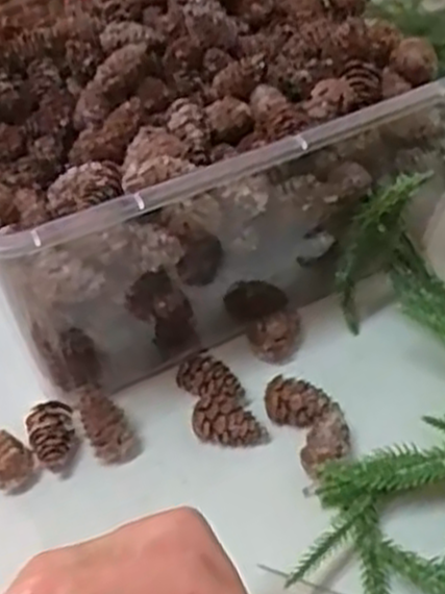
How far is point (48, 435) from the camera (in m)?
0.403
